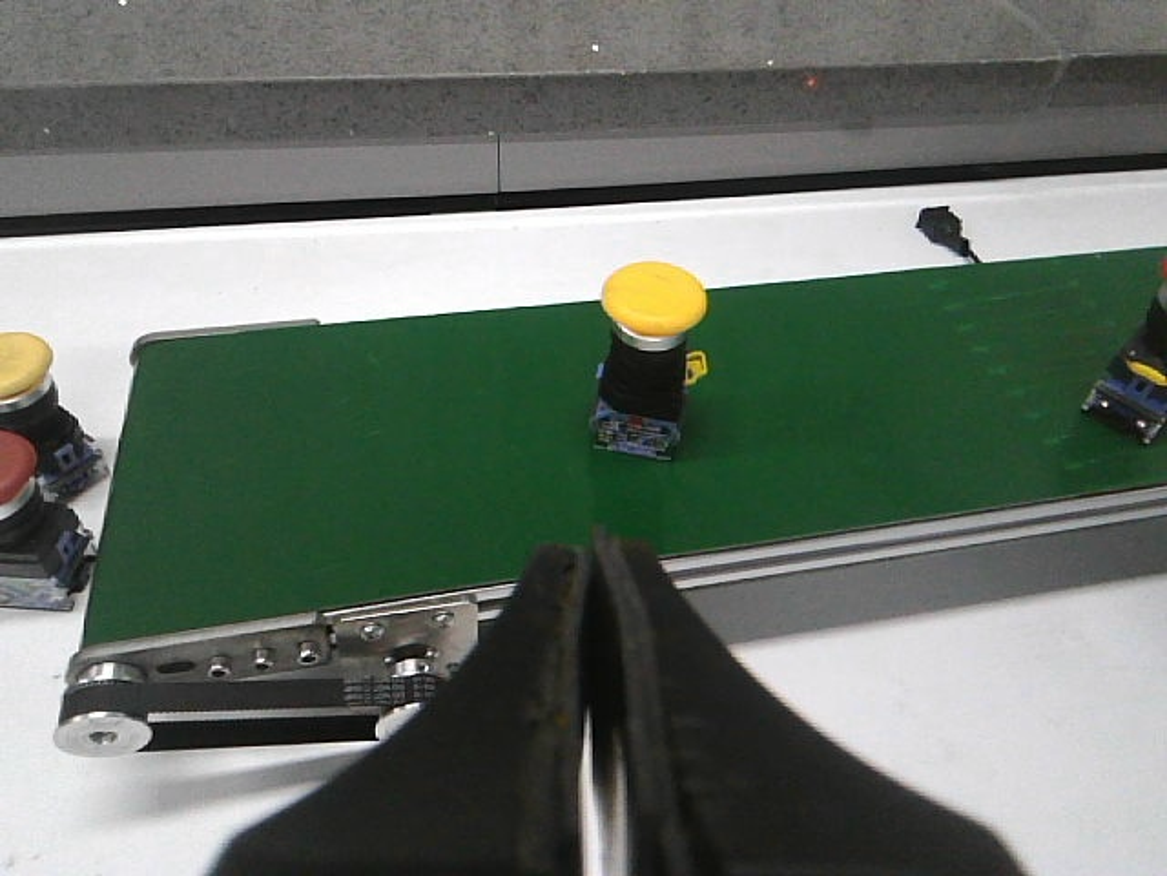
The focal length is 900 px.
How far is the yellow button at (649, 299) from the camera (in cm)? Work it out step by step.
True size ≈ 3.7 cm
Endpoints: (602, 299), (706, 299)
Size in the image = 706 - 602 = 104 px
Depth = focal length × true size / size in the image = 900 × 3.7 / 104 = 32.0 cm
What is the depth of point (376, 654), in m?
0.325
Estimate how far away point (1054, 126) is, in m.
0.643
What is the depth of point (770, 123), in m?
0.598
